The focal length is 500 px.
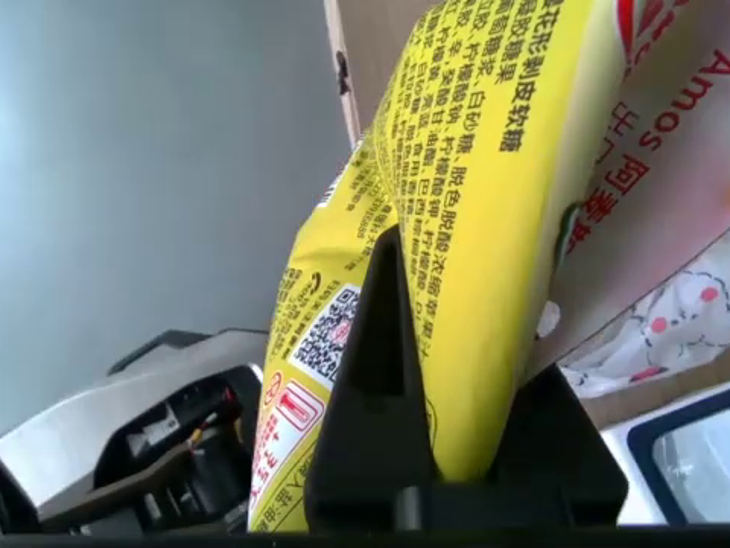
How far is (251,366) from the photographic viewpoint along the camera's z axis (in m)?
0.896

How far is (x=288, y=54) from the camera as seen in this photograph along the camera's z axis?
1553 millimetres

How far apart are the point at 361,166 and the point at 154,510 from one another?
0.833 m

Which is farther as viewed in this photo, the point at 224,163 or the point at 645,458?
the point at 224,163

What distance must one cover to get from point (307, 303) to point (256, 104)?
4.791 ft

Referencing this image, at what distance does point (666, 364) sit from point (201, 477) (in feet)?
2.489

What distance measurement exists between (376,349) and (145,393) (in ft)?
2.995

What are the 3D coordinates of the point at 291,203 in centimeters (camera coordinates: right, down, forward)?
(-19.2, -18.6, 131.5)

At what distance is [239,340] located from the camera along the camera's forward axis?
37.06 inches

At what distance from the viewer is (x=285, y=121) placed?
1.436m

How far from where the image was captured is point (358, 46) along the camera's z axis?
1.852 feet

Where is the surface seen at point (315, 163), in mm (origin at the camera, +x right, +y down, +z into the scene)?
(-134, -303, 1368)

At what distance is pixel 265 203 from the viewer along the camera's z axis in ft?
4.324

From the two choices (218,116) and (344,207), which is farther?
(218,116)

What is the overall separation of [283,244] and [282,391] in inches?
45.87

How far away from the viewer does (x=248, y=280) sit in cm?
122.5

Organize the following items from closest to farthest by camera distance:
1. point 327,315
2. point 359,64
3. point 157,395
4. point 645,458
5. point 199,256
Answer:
point 327,315
point 645,458
point 359,64
point 157,395
point 199,256

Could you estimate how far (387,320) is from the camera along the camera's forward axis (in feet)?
0.302

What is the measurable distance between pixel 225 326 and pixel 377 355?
3.766 feet

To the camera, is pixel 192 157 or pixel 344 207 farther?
pixel 192 157

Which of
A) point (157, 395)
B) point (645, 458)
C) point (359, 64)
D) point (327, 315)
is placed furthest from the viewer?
point (157, 395)

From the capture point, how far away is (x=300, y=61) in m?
1.538

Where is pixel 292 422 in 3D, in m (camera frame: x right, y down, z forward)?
(-0.016, 0.033, 0.111)
